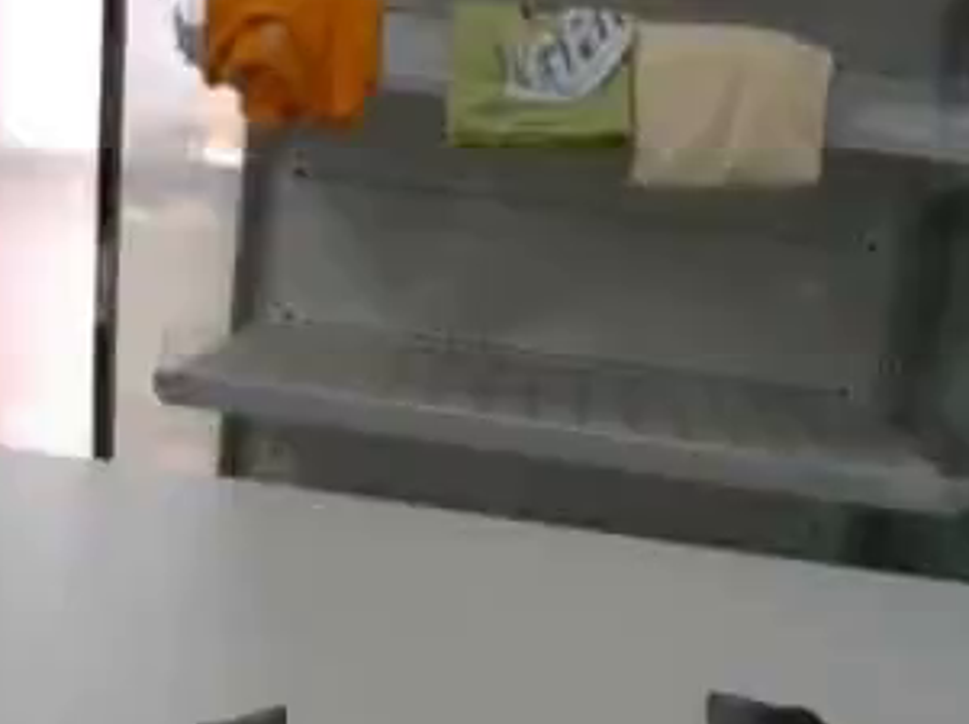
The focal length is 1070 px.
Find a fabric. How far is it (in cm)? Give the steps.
Position in the image: (729, 82)
Endpoints: (634, 103), (824, 109)
Size in pixels = √((824 − 634)² + (109 − 103)²) = 190 px
True size ≈ 19.1 cm
Depth = focal length × true size / size in pixels = 1070 × 19.1 / 190 = 107.6 cm
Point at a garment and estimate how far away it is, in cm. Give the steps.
Position in the image: (542, 62)
Endpoints: (452, 72), (629, 77)
Size in pixels = √((629 − 452)² + (77 − 72)²) = 177 px
True size ≈ 17.9 cm
Depth = focal length × true size / size in pixels = 1070 × 17.9 / 177 = 108.2 cm
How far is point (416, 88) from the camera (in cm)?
110.4
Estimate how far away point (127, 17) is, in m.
1.01
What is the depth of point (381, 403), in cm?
117.1
